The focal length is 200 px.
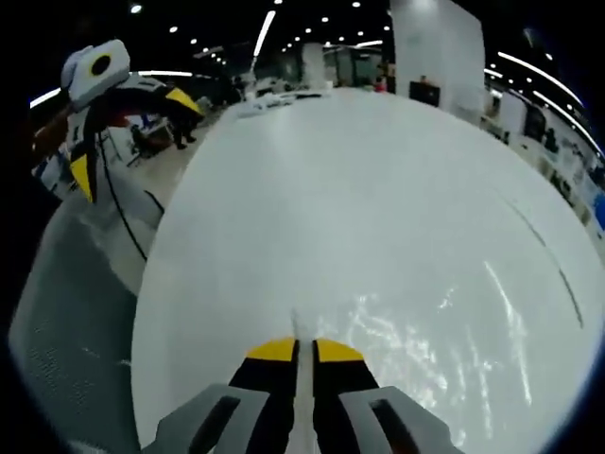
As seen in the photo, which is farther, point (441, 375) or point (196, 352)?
point (196, 352)

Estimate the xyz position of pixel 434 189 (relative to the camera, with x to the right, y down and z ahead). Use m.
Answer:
(0.192, -0.077, 0.240)

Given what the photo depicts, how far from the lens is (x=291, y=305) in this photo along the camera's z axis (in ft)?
0.512

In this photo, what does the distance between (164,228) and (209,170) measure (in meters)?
0.166

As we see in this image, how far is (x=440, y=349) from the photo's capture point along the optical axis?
0.111 m

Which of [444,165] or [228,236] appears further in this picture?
[444,165]

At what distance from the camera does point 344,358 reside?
0.084 meters

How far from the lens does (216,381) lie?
0.379 ft

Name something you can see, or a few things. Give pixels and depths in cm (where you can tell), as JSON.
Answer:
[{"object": "table", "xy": [360, 189], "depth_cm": 25.0}, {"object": "clear resealable bag", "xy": [378, 330]}]

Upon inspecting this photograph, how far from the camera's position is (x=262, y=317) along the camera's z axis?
15.2 cm

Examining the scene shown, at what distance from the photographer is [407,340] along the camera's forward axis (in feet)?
0.404

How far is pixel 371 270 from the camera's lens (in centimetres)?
17.0

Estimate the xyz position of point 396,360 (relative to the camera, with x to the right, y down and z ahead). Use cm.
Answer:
(6.8, 8.6, 11.5)

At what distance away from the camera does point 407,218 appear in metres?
0.206

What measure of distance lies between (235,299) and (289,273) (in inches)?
2.11

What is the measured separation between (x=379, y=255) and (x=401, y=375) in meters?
0.109

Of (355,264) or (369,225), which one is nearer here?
(355,264)

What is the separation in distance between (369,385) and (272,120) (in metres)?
0.706
